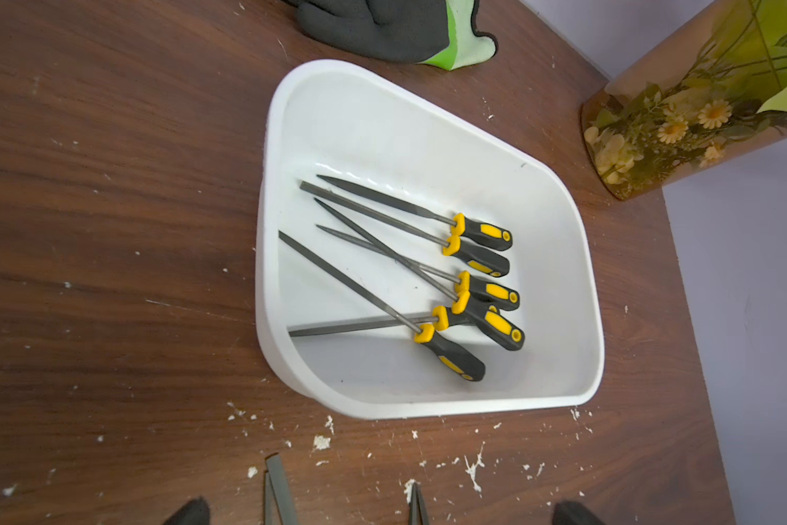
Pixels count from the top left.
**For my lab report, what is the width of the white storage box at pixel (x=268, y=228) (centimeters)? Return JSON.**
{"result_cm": 16.2}

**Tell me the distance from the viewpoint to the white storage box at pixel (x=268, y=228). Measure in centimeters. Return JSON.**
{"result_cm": 13.5}

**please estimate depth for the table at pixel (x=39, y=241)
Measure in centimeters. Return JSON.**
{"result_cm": 15.0}

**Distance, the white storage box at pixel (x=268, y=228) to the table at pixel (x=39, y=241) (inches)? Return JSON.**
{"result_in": 4.1}

